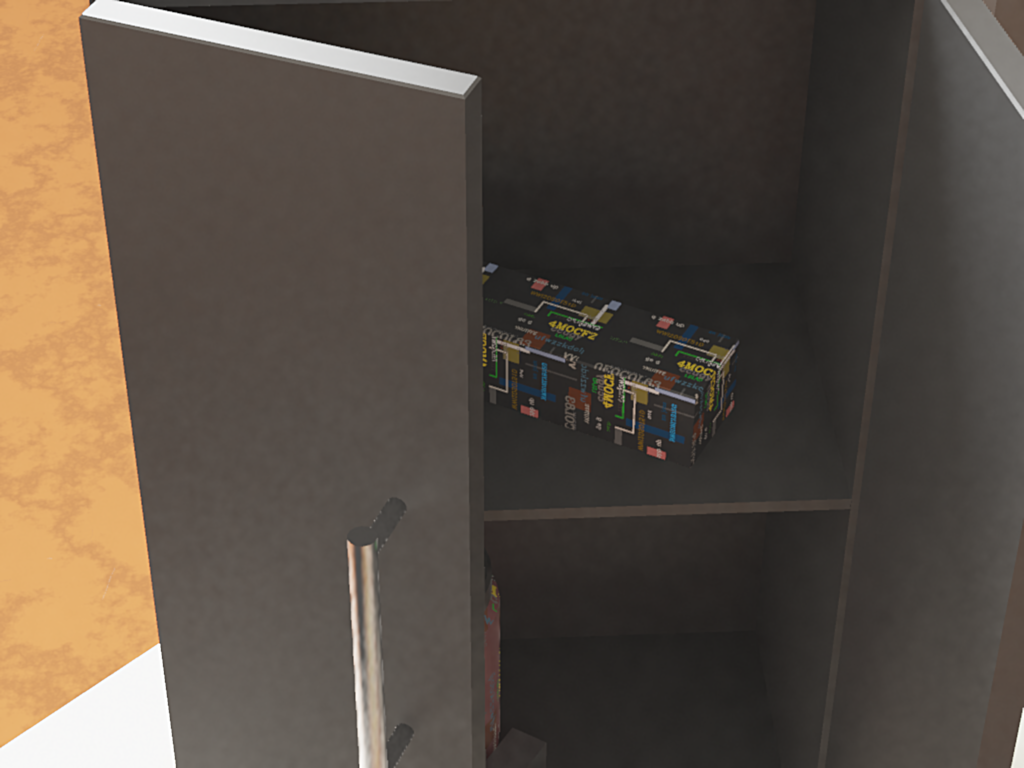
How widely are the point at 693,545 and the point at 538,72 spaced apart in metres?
0.294

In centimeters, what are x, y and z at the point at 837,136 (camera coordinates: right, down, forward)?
(13.4, -10.2, 94.5)

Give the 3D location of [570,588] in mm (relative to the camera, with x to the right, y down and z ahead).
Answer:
(30, 106, 1192)

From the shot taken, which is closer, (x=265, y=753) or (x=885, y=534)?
(x=885, y=534)

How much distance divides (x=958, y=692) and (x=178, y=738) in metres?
0.339

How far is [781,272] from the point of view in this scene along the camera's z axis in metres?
1.063

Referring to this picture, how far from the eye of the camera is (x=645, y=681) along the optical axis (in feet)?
3.899

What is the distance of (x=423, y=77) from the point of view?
735 mm

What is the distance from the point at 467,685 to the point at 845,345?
0.687 ft

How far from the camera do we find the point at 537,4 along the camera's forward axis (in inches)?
38.49

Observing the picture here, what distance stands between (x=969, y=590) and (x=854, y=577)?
13.9cm

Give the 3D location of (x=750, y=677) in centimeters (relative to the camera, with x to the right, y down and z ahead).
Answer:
(12.4, 15.2, 119.1)

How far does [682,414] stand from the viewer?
93.7 centimetres

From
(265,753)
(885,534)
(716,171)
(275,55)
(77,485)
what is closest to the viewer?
(275,55)

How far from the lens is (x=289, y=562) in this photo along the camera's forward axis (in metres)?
0.889

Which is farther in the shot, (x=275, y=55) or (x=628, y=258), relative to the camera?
(x=628, y=258)

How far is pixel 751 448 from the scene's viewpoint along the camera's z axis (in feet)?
3.161

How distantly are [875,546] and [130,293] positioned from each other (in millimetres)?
314

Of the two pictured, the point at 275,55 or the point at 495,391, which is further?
the point at 495,391

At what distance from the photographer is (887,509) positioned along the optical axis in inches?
35.49

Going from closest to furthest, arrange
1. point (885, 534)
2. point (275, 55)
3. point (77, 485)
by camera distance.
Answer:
1. point (275, 55)
2. point (885, 534)
3. point (77, 485)

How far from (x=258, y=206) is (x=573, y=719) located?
0.461 m

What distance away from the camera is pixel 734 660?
3.939 ft
